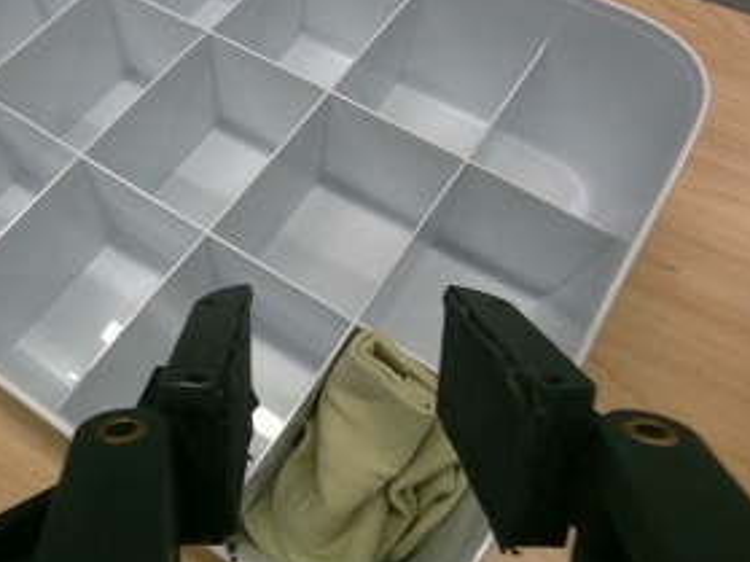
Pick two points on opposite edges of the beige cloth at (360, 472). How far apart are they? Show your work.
True span: about 5.1 cm
Edge pixels: (304, 432), (436, 525)
Span in pixels = sqrt((436 - 304)^2 + (525 - 432)^2) = 161 px
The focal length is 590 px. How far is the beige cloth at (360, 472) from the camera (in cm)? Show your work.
Distance from the camera = focal length * true span / span in pixels = 590 * 5.1 / 161 = 18.7 cm
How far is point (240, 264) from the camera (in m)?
0.210
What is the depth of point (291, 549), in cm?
18.6
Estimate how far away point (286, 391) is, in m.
0.237
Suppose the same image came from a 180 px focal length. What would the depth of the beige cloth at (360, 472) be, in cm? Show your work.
Distance from the camera = focal length * true span / span in pixels = 180 * 5.1 / 161 = 5.7 cm
